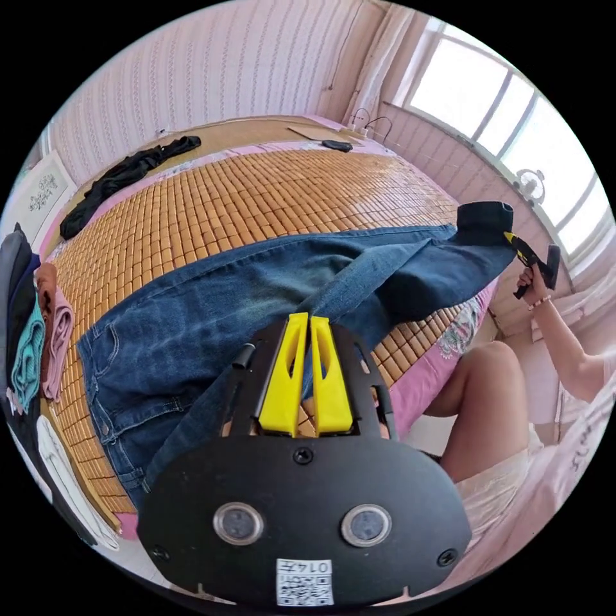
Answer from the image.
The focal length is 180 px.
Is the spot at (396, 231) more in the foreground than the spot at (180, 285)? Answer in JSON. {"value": false}
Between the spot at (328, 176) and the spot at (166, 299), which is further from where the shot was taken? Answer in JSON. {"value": "spot at (328, 176)"}
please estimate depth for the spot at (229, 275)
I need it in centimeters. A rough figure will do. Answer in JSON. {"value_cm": 30}
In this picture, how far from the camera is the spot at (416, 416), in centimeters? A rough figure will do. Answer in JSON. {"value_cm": 30}
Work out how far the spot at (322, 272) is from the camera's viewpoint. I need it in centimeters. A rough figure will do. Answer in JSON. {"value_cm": 34}
